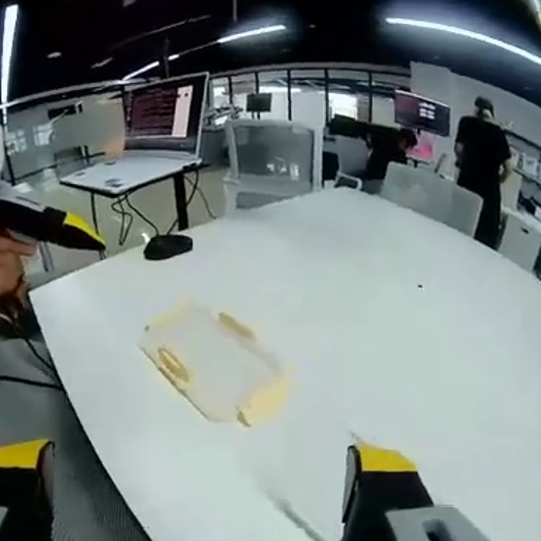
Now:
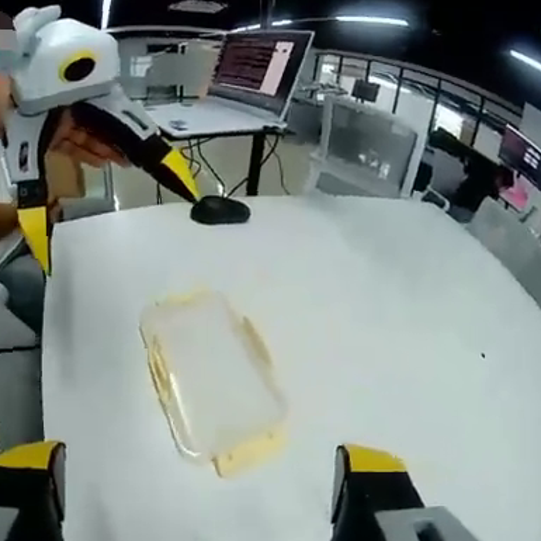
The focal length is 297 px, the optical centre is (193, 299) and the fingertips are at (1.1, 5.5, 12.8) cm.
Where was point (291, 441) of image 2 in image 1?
[295, 388]
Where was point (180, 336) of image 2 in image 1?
[177, 342]
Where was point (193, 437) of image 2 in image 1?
[215, 406]
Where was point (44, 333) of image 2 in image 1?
[59, 373]
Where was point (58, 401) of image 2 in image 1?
[94, 417]
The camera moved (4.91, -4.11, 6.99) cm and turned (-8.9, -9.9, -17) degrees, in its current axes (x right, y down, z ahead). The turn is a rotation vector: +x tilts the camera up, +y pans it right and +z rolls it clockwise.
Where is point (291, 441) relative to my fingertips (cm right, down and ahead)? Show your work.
Same point in image 1: (295, 388)
Lens distortion: too large to triangulate
Estimated depth ≈ 23.1 cm
Right of the camera ≈ 8.7 cm
Down from the camera ≈ 12.6 cm
Offset = (right, down, depth) - fingertips = (8.7, 12.6, 23.1) - (1.1, 5.5, 12.8) = (7.6, 7.1, 10.3) cm
Between the fingers? no
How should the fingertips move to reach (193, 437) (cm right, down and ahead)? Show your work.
Same point in image 1: (215, 406)
Lens distortion: noticeable, but triangulation still works here
Without the rotation = (215, 406) rotated by (8.9, 9.9, 17) degrees = (240, 367)
Shift in y = 367 - 437 = -70 px
Pixels from centre = 367 - 299 = 68 px
Depth = (focal length * move down - pixels from centre * move ahead) / shift = (297 * (-4.11) - 68 * 6.99) / (-70) = (-1220.67 - 475.32) / (-70) = -1695.99 / (-70) = 24.2 cm
Right of the camera ≈ 0.0 cm
Down from the camera ≈ 12.1 cm
Offset = (right, down, depth) - fingertips = (0.0, 12.1, 24.2) - (1.1, 5.5, 12.8) = (-1.1, 6.6, 11.4) cm
Between the fingers? no
